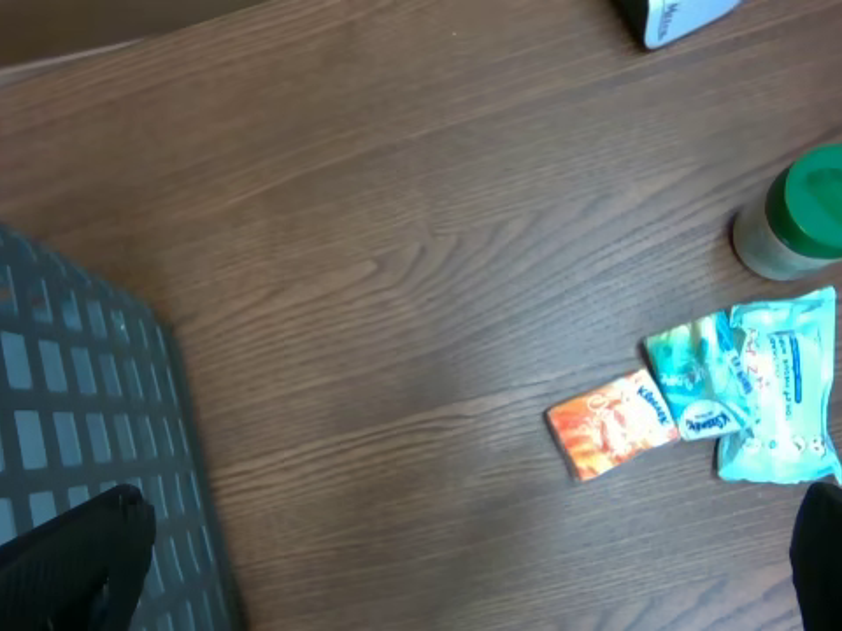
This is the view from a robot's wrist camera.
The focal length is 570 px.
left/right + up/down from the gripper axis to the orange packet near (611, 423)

It's 10.3 centimetres to the right and 15.5 centimetres down.

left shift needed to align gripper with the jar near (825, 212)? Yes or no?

No

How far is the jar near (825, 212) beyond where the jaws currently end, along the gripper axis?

Approx. 25.4 centimetres.

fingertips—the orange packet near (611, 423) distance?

Around 30.0 centimetres to the orange packet near (611, 423).

